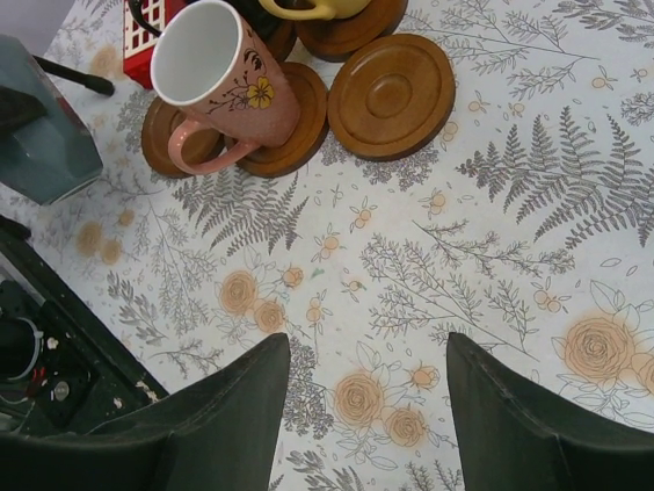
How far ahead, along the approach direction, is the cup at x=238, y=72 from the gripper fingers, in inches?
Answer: The approach-axis offset between the TCP and the cup at x=238, y=72 is 8.9 inches.
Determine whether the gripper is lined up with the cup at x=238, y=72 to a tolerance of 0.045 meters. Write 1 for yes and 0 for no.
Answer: 0
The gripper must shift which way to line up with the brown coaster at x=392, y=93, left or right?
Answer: To center on the brown coaster at x=392, y=93, the arm must translate right.
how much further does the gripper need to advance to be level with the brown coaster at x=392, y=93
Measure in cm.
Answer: In the gripper's forward direction, the gap from the tips to the brown coaster at x=392, y=93 measures 28.1 centimeters.
